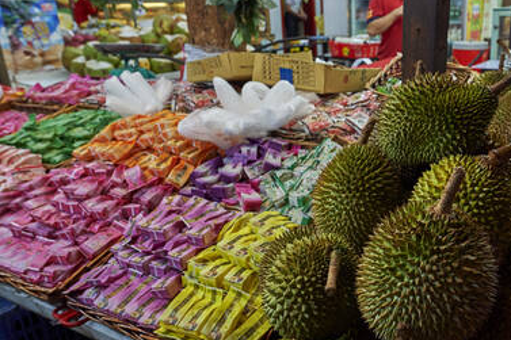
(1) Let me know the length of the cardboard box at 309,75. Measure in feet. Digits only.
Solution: 1.3
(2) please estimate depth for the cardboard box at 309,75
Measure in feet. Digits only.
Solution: 7.2
